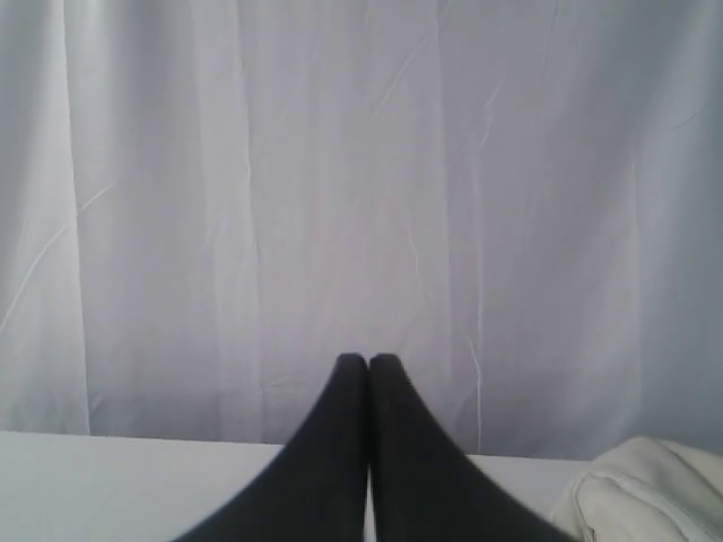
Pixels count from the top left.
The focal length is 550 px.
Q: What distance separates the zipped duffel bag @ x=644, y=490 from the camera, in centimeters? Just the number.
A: 29.4
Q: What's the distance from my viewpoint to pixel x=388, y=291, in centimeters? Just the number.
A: 75.6
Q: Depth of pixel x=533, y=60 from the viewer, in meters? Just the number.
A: 0.701
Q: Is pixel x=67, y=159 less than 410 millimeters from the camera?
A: no
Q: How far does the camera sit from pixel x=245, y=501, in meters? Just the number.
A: 0.067
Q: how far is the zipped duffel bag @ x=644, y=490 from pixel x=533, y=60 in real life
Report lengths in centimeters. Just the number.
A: 54.7
